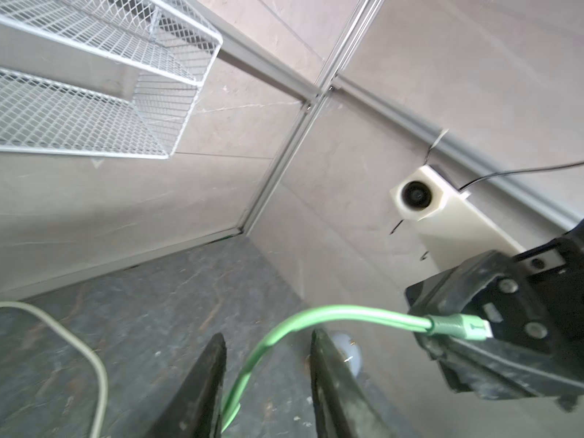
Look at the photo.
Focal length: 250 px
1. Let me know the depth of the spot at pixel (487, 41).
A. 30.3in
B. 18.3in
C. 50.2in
B
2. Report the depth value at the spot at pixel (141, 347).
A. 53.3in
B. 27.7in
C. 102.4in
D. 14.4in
D
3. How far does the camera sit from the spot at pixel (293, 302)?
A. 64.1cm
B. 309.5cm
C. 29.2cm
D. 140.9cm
A
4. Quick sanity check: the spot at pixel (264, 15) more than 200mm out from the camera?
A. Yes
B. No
A
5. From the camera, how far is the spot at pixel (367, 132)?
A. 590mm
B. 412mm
A
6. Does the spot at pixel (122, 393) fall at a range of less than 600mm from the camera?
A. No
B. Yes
B
